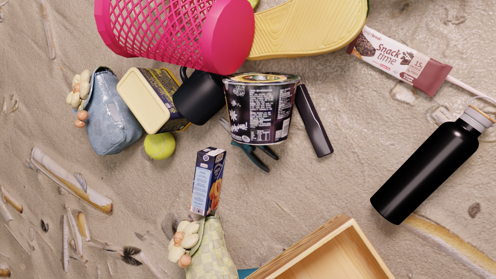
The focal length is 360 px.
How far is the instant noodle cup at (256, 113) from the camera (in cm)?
62.7
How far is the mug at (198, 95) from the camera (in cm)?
69.3
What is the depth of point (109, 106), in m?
0.725
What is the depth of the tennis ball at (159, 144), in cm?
76.0
